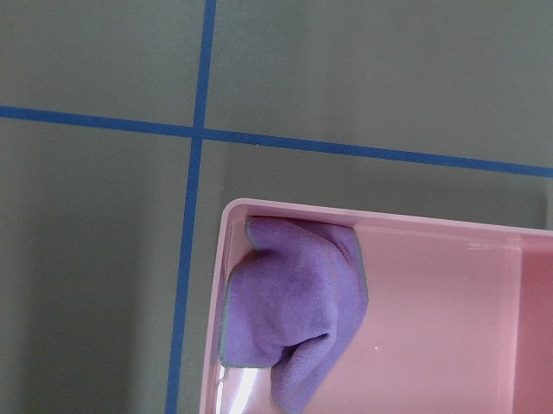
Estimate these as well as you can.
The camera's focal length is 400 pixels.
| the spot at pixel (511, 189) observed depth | 42 centimeters |
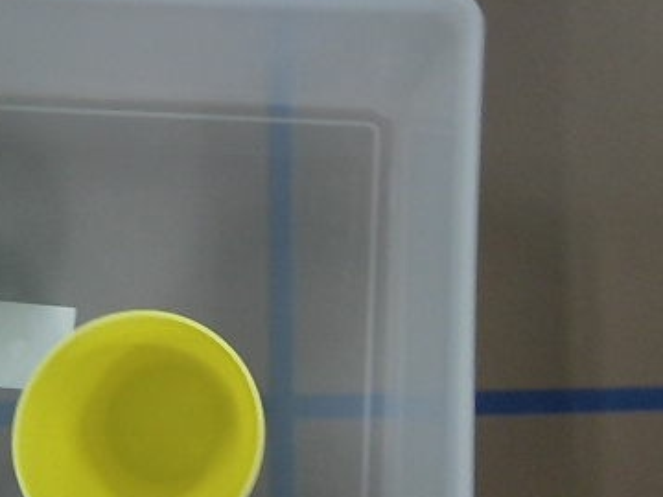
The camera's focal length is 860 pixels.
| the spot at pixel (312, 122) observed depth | 37 centimeters |
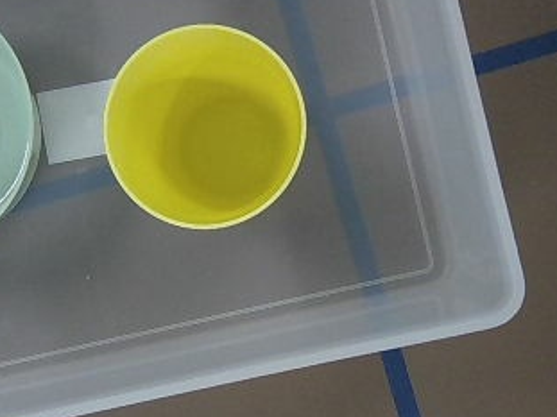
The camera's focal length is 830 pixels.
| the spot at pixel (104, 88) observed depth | 40 centimeters |
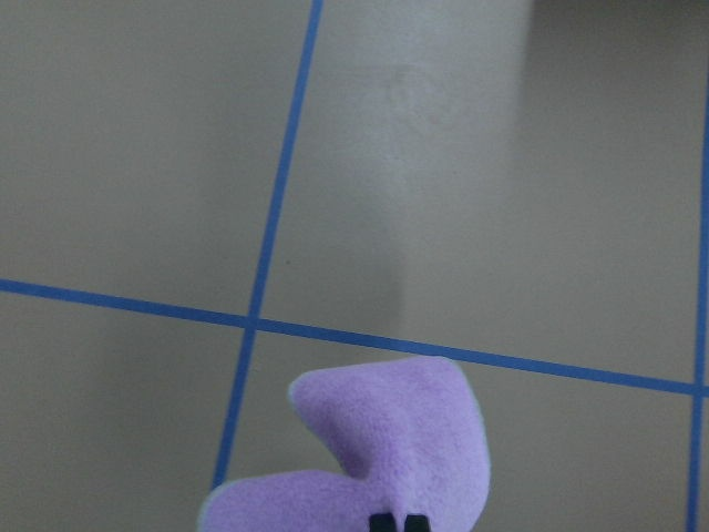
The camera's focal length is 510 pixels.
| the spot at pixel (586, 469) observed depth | 43 centimeters |
